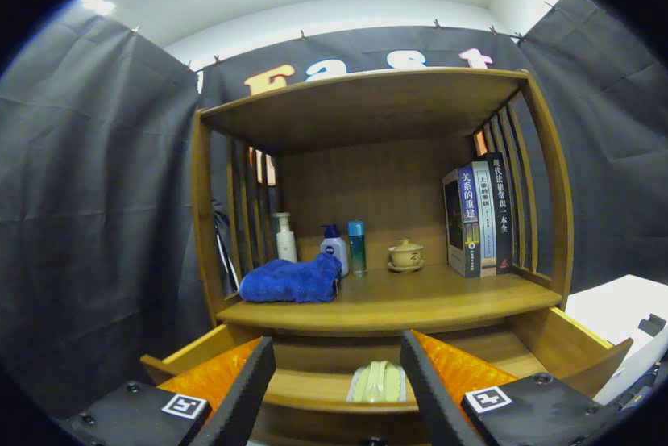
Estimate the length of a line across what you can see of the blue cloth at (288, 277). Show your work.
Physical size ~ 16.2 cm
Opposite edges: (245, 277), (338, 277)
Size in the image = 338 - 245 = 93 px
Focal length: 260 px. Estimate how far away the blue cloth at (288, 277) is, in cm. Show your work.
Depth = focal length * physical size / size in the image = 260 * 16.2 / 93 = 45.3 cm
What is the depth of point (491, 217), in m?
0.433
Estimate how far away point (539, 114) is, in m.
0.251
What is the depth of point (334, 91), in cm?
34.9
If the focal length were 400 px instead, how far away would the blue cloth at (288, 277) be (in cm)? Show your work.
Depth = focal length * physical size / size in the image = 400 * 16.2 / 93 = 69.7 cm
